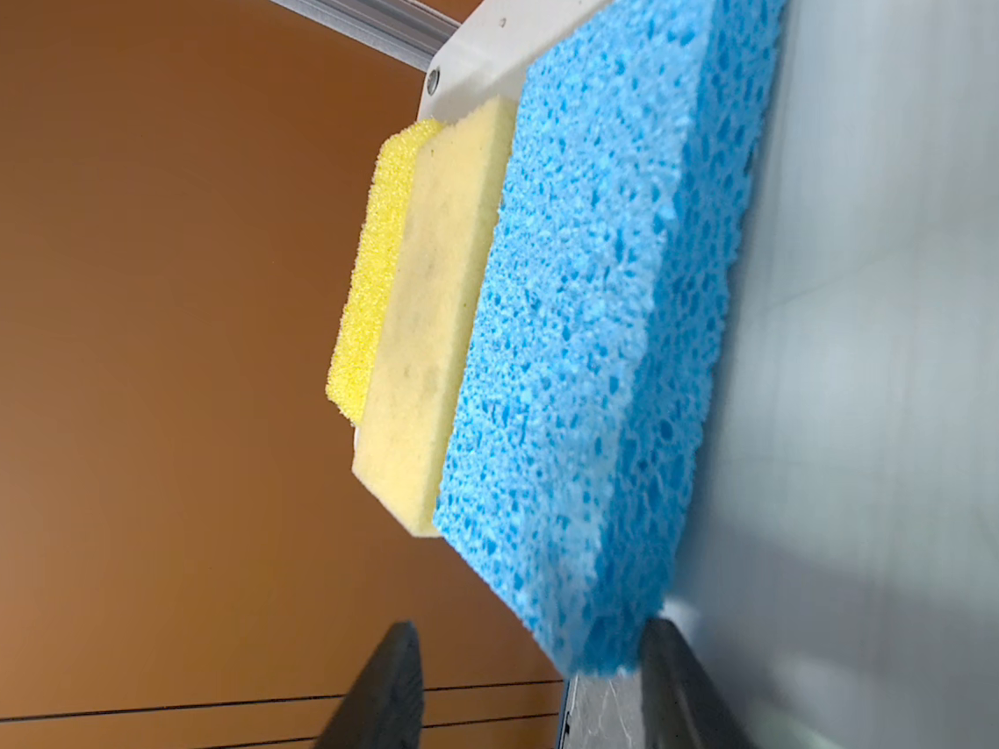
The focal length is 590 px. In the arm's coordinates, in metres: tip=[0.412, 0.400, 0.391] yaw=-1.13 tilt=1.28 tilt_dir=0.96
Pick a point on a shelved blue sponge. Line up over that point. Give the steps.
Shelved blue sponge: pixel (608, 311)
Spot straight below the gripper: (566, 648)
Gap right in the image ≈ 0.019 m
Gap up in the image ≈ 0.051 m
Image right, in the arm's axes = (cos(yaw), sin(yaw)) = (cos(-1.13), sin(-1.13)) = (0.427, -0.904)
Image up, in the arm's axes = (-sin(yaw), cos(yaw)) = (0.904, 0.427)
Move = gap right * image right + gap up * image up = 0.019 * (0.427, -0.904) + 0.051 * (0.904, 0.427) = (0.054, 0.005) m
Target = tip + move = (0.412, 0.400) + (0.054, 0.005) = (0.466, 0.405) m
Length of the move = sqrt(0.054^2 + 0.005^2) = 0.054 m
Already lined up (within 0.02 m)? 0.054 >= 0.02, so no
